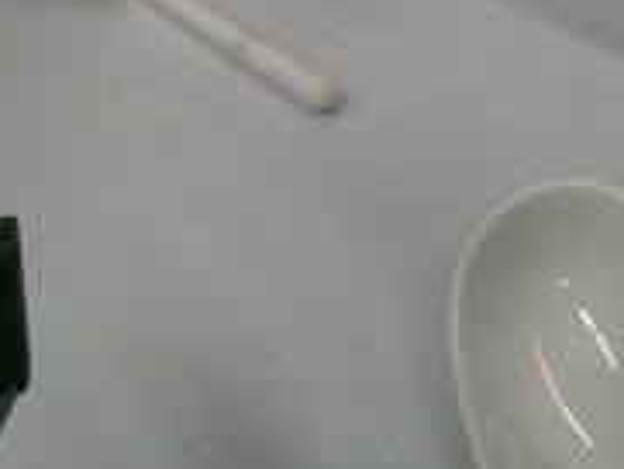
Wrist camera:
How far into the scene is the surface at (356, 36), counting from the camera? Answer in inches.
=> 8.1 in
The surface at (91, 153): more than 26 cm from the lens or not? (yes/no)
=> no
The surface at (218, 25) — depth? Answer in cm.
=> 21.3 cm
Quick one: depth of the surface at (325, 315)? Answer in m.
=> 0.157 m
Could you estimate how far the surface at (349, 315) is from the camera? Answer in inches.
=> 6.1 in
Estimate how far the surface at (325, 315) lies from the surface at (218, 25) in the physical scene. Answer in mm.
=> 100 mm
